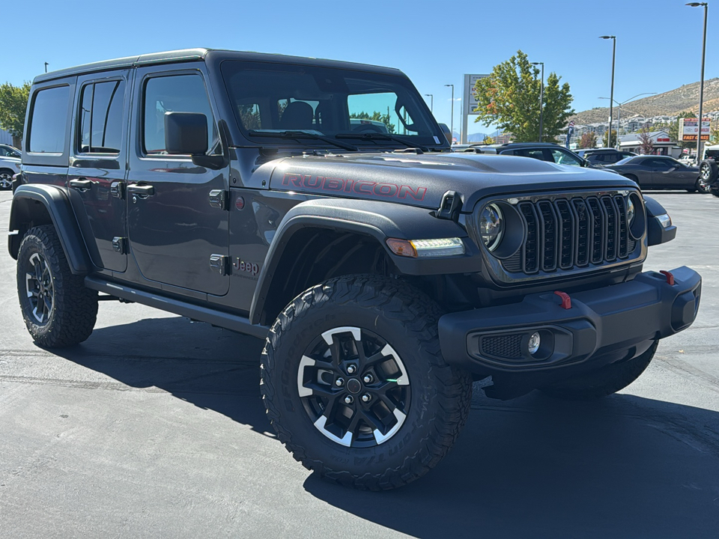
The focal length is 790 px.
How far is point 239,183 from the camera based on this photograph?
4063mm

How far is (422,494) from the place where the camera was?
11.3 ft

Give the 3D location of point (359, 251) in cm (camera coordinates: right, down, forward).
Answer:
(0, -9, 390)

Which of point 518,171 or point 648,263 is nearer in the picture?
point 518,171

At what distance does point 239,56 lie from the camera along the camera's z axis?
174 inches

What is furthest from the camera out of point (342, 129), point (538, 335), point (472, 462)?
point (342, 129)

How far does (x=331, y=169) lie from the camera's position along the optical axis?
3.70m

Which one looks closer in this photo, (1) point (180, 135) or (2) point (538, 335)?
(2) point (538, 335)

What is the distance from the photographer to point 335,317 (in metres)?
3.38

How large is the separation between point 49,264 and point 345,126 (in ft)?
7.95

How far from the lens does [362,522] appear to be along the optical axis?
3.19 m

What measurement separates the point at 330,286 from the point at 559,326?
984mm

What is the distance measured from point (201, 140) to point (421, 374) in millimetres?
1694

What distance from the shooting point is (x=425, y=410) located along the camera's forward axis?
3190mm

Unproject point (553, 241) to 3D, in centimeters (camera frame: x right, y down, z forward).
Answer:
(85, -12, 346)

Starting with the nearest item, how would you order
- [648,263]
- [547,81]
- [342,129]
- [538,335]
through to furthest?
1. [538,335]
2. [342,129]
3. [648,263]
4. [547,81]

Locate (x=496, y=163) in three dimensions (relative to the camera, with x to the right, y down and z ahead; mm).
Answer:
(649, -501, 3752)

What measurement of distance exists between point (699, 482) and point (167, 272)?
301 cm

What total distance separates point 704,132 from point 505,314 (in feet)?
231

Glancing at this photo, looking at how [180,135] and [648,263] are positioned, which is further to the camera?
[648,263]

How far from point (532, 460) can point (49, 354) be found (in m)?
3.66

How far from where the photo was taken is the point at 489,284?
3.31m

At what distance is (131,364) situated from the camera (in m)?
5.53
